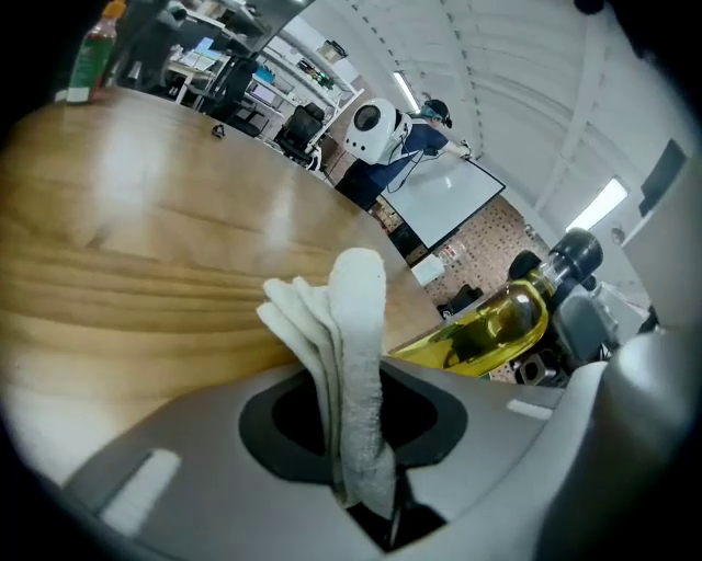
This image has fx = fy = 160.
[request] From where this photo was taken, how far away is the spot at (206, 329)?
[reply] Approximately 0.08 meters.
[request] Say the depth of the spot at (454, 206).
[reply] Approximately 1.23 meters.
[request] Can you tell how far the spot at (208, 351) is from the camera?
[reply] Approximately 0.07 meters.
[request] Range to the spot at (493, 266)?
[reply] Approximately 2.16 meters.
